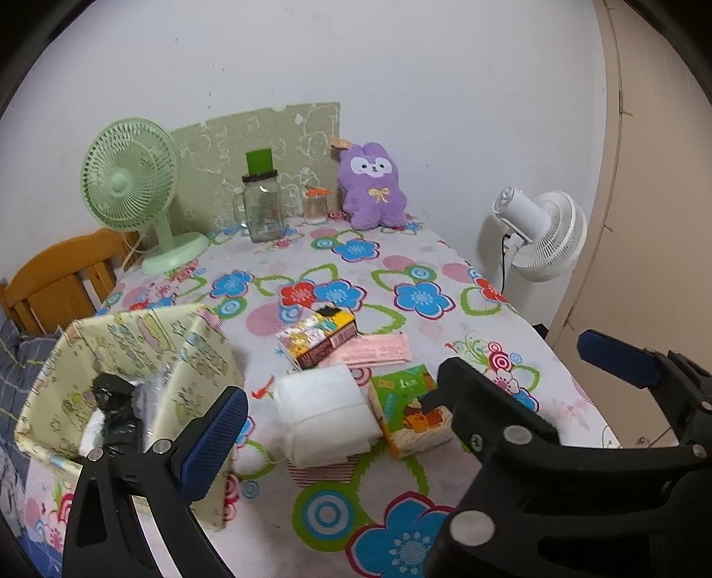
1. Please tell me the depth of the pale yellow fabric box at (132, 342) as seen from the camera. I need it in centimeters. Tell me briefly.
Approximately 19.2 cm.
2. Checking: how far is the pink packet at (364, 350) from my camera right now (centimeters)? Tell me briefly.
That's 27.2 cm.
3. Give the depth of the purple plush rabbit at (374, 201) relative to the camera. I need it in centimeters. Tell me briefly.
Depth: 52.1 cm.
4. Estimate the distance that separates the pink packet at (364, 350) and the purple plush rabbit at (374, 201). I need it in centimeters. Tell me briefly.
roughly 36.0 cm
